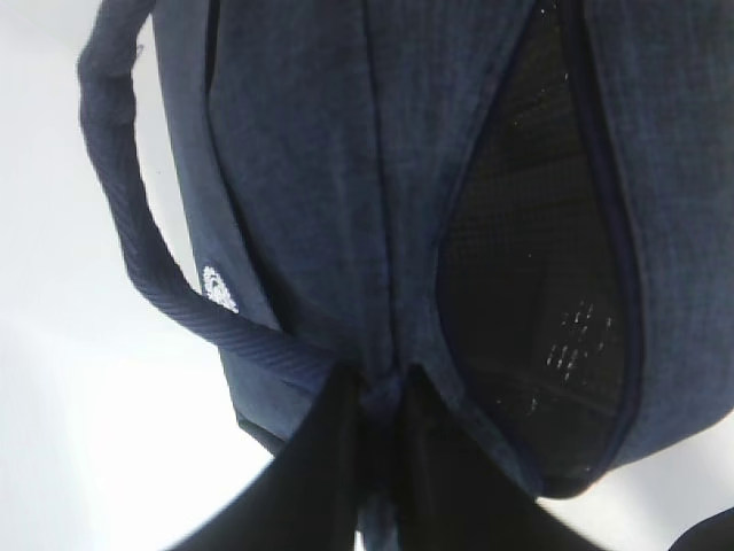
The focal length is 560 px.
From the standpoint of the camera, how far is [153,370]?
332 mm

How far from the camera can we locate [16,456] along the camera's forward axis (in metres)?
0.334

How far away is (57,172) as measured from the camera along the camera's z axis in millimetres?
325

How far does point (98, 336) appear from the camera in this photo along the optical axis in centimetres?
33.1

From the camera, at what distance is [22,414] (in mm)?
333

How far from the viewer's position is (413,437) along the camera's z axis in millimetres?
90

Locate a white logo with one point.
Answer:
[219, 287]

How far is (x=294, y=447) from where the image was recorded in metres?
0.085

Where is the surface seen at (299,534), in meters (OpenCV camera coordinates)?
(-0.007, 0.031, 0.063)

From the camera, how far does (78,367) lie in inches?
13.06

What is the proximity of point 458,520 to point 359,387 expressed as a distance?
1.63 inches

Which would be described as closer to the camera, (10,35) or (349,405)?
(349,405)

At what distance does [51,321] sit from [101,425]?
67 millimetres

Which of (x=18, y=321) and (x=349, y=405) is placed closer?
(x=349, y=405)

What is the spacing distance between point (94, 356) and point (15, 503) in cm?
10.0

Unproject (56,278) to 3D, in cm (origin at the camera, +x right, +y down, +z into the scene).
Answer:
(-17.9, 1.2, 32.9)

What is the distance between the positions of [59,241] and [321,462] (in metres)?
0.303
